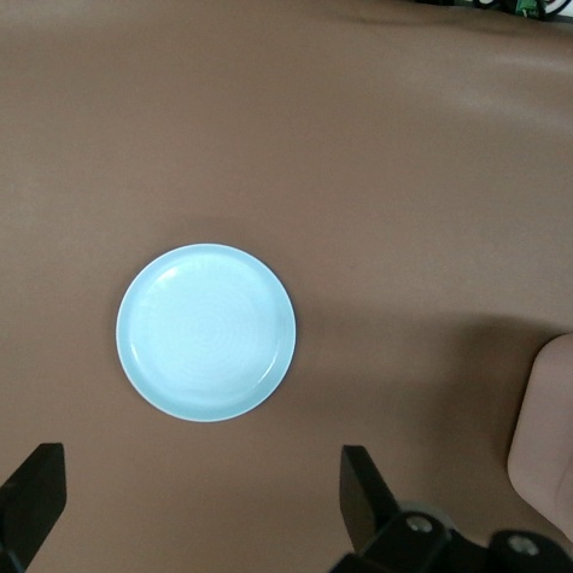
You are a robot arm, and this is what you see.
(1) Any idea how wide the light blue plate is?
Solution: Roughly 7.3 inches.
(2) Please report the distance between the lens and the light blue plate.
Solution: Roughly 19.7 inches.
